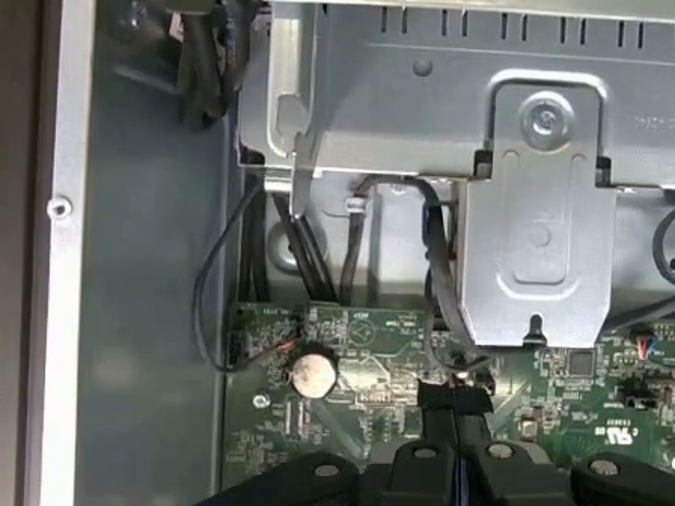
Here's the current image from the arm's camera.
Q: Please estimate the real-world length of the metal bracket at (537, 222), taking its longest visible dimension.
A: Estimated 83 millimeters.
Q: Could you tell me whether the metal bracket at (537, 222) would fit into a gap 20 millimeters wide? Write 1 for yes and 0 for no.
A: 0
